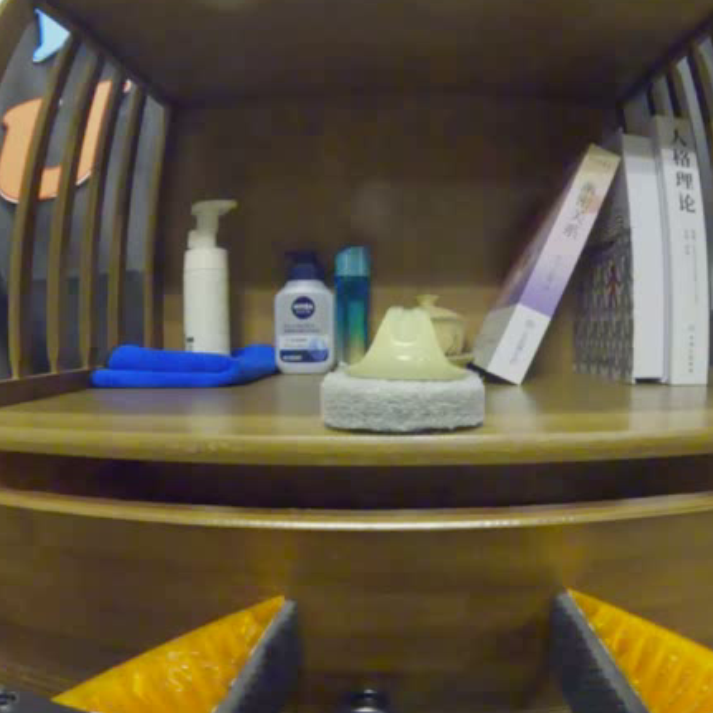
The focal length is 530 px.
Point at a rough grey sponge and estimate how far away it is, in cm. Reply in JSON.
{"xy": [378, 406], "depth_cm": 22.4}
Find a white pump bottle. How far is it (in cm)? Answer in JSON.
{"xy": [200, 252], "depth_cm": 47.2}
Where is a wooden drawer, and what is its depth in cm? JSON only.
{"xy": [25, 583], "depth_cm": 13.8}
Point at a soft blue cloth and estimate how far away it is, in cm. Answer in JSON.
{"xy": [143, 368], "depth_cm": 41.9}
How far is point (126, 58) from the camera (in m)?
0.363
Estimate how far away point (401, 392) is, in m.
0.224
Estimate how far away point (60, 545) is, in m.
0.136
